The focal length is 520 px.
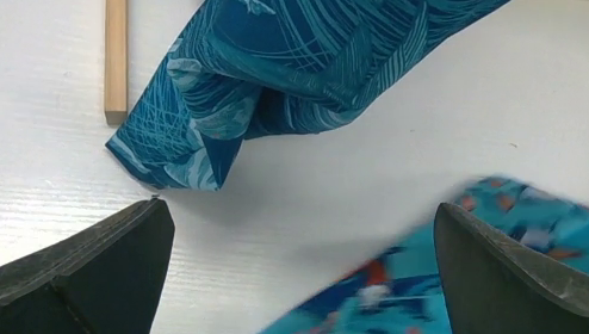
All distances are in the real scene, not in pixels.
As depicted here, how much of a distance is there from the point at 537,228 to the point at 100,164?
11.57 inches

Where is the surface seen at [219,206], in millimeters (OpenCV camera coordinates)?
(-46, 25, 327)

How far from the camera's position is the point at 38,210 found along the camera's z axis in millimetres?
297

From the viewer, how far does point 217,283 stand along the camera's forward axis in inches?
12.36

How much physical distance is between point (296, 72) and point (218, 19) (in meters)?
0.034

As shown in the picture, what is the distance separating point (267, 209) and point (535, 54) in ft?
0.919

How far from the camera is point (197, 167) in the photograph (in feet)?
0.886

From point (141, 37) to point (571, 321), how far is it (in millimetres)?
324

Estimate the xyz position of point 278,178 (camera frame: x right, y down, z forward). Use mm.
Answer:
(-10, 7, 342)

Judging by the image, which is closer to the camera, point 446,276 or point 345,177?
point 446,276

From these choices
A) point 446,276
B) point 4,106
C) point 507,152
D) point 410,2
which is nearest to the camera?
point 410,2

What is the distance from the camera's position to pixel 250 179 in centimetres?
33.7

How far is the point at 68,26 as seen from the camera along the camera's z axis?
33.0 cm

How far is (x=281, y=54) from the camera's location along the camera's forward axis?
5.17 inches

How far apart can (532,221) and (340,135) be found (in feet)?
0.493

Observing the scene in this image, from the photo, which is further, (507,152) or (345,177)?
(507,152)

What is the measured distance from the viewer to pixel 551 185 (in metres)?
0.406

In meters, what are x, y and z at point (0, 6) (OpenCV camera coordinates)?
(-0.181, -0.099, 0.321)

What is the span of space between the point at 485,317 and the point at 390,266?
0.235m

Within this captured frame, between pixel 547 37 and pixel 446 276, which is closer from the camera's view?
pixel 446 276

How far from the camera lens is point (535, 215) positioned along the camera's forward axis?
0.364 m

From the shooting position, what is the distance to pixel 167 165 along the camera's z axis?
0.940 feet

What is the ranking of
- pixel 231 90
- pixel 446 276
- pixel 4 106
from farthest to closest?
pixel 4 106 > pixel 231 90 > pixel 446 276
